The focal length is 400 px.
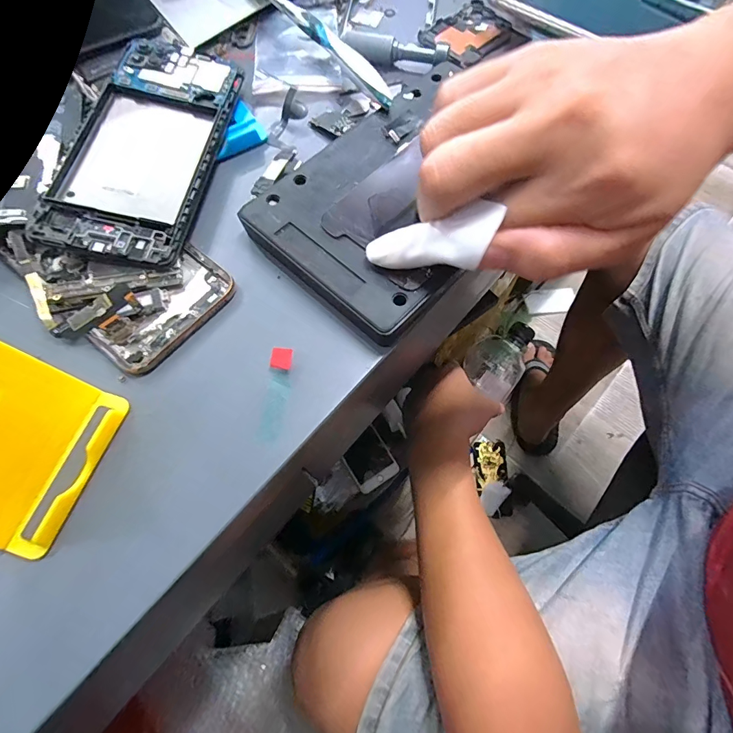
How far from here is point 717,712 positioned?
12.01 inches

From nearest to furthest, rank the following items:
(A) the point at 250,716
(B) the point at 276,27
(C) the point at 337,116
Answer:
(C) the point at 337,116, (B) the point at 276,27, (A) the point at 250,716

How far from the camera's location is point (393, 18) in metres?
0.307

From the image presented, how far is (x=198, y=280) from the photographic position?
0.214 metres

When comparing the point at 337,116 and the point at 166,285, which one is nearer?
the point at 166,285

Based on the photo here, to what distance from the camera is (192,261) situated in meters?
0.218

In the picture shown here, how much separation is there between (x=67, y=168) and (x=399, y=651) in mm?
398

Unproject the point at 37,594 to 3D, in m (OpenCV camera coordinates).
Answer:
(-0.129, 0.089, 0.157)

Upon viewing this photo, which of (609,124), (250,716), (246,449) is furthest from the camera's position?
(250,716)

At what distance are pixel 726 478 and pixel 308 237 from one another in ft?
1.486

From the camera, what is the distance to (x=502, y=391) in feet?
1.668

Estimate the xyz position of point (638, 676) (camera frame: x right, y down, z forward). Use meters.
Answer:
(0.212, 0.243, 0.312)

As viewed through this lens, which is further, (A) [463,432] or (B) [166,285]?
(A) [463,432]

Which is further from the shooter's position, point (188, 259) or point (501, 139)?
point (188, 259)

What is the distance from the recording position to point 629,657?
0.321m

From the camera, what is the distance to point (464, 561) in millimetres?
308

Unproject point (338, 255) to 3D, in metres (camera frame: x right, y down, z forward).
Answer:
(-0.014, -0.057, 0.204)

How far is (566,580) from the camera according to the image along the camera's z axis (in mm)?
365

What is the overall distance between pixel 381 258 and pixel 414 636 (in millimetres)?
305

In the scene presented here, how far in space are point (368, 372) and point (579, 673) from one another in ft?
1.033

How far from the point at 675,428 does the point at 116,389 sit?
53.5 cm

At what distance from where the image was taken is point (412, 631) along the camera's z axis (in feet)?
1.075
